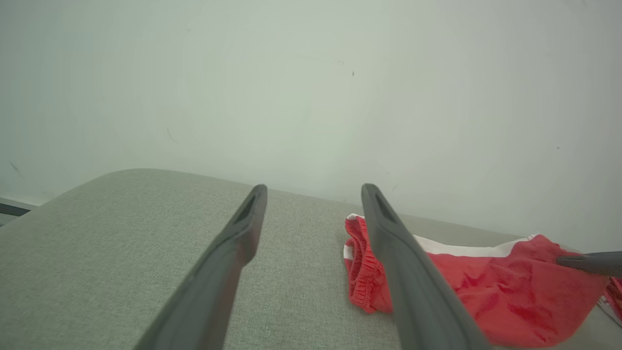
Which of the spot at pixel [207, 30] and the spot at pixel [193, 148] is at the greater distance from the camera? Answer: The spot at pixel [193, 148]
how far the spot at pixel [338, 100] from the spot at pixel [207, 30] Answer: 0.317 metres
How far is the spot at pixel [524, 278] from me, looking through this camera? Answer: 0.292 metres
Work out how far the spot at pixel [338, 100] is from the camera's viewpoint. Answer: 0.542 metres
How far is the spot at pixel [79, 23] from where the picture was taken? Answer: 0.475 metres
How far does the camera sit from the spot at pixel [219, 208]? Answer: 0.365 metres
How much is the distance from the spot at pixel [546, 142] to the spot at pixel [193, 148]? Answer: 0.896 metres
